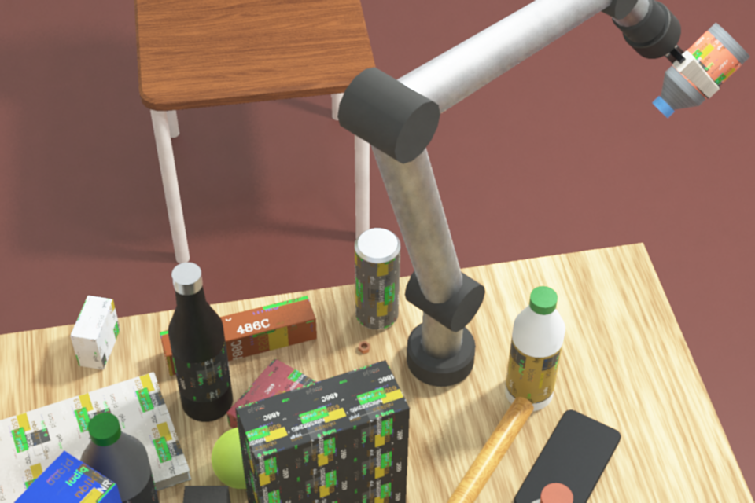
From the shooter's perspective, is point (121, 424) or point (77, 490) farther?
point (121, 424)

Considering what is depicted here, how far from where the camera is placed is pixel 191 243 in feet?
9.069

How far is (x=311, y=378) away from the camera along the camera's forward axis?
1512 mm

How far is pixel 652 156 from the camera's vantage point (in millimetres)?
2939

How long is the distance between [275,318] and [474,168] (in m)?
1.426

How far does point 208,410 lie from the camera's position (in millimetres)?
1488

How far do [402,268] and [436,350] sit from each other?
1215 mm

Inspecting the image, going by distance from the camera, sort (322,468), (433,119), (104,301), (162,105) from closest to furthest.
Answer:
1. (433,119)
2. (322,468)
3. (104,301)
4. (162,105)

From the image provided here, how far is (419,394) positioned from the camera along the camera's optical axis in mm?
1531

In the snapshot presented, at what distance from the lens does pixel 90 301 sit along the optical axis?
154.4cm

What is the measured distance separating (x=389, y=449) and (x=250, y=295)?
139.5 cm

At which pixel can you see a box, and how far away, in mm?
(95, 332), 1513 mm

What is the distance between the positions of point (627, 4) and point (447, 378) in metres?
0.484

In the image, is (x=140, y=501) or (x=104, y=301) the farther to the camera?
(x=104, y=301)

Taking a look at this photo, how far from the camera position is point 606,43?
125.76 inches

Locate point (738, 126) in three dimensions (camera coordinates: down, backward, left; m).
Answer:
(-0.288, -3.006, -0.829)

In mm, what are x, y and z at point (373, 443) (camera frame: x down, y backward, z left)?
(189, -1289, 4)

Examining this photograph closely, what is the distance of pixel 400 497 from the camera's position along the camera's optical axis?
138.9 cm
